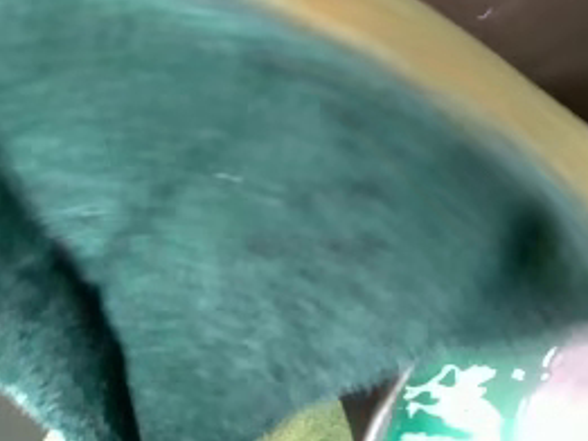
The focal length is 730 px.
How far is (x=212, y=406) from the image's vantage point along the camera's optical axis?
7.6 centimetres

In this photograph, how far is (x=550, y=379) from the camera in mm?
184

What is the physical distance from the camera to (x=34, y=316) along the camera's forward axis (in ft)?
0.24

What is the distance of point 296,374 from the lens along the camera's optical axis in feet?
0.26

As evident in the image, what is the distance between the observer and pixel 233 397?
0.251 ft

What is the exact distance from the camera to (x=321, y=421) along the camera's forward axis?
108 millimetres

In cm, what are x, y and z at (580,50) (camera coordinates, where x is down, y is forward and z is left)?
(-3.2, 14.7, -5.3)

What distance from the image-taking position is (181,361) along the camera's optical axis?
0.07m

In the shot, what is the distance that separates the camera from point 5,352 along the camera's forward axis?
72 millimetres

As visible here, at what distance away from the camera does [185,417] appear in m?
0.07
